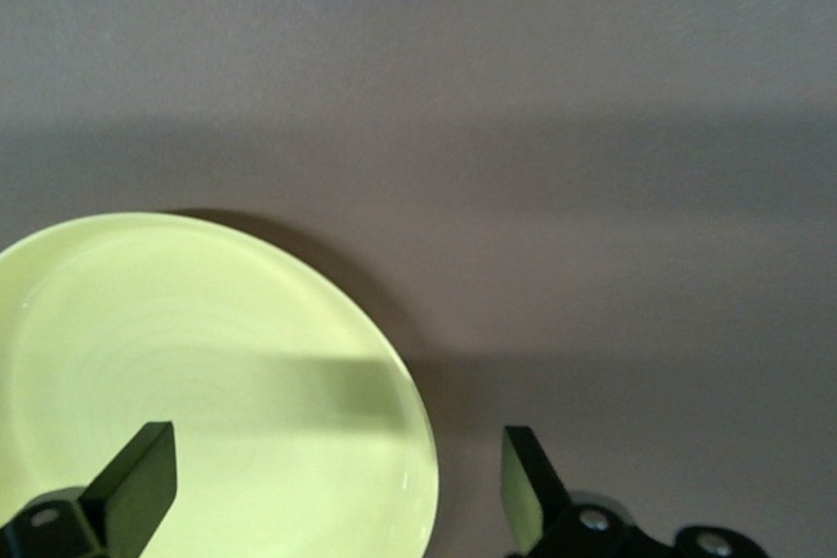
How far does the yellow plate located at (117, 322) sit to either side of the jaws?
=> left: 3 in
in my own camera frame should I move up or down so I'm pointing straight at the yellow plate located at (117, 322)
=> up
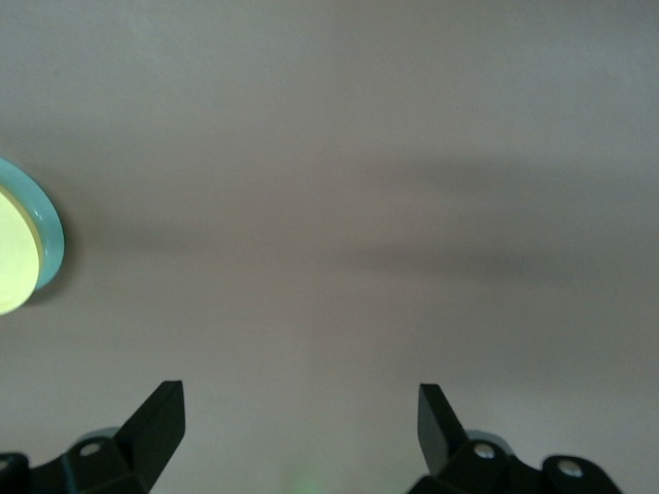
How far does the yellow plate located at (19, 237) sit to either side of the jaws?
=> left: 13 in
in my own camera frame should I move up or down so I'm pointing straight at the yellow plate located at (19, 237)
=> up
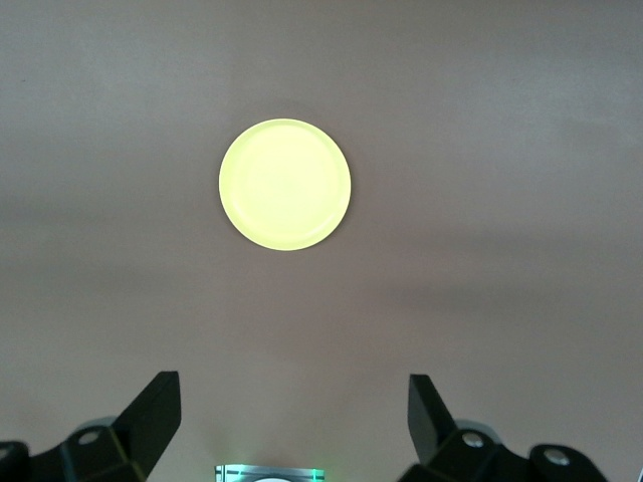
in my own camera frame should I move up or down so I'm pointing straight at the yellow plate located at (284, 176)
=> up
